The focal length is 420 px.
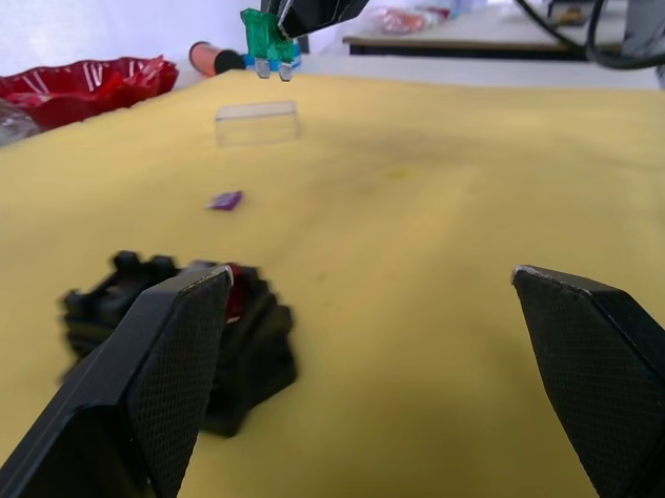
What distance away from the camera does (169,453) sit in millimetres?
66

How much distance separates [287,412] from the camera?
4.90 inches

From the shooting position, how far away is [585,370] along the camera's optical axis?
0.074m

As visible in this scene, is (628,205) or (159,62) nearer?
(628,205)

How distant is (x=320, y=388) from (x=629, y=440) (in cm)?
8.5

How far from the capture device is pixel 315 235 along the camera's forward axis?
210 mm

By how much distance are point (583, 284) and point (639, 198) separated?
184mm

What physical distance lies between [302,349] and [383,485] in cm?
5.7

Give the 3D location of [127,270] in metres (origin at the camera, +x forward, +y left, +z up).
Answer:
(0.145, 0.072, -0.008)

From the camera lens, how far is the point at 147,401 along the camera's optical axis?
60 millimetres

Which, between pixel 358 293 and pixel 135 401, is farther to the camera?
pixel 358 293

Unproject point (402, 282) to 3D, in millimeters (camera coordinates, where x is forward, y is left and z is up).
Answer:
(172, -28, -14)

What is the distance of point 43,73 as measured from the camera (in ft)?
1.817

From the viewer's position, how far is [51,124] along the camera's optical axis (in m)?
0.426

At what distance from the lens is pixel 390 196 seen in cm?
23.9

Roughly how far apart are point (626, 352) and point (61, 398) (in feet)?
0.271

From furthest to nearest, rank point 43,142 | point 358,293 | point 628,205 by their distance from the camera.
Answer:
point 43,142
point 628,205
point 358,293

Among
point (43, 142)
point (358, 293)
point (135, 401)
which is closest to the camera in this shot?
point (135, 401)

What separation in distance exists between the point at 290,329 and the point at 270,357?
0.051ft

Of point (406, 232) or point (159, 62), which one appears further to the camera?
point (159, 62)

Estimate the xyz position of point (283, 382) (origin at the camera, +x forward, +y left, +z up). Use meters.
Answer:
(0.134, 0.016, -0.043)

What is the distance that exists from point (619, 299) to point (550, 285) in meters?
0.014

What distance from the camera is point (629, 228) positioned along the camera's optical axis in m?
0.195
